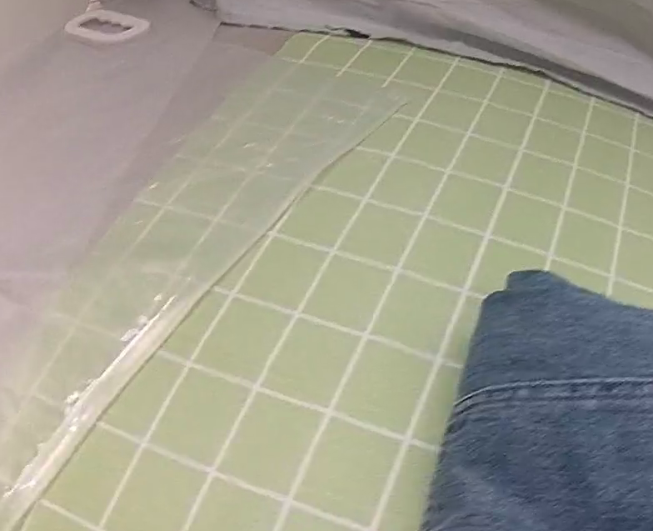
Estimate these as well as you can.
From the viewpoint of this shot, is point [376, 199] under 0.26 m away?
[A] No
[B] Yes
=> [A]
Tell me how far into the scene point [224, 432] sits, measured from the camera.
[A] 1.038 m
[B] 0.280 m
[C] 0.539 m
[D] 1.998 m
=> [B]
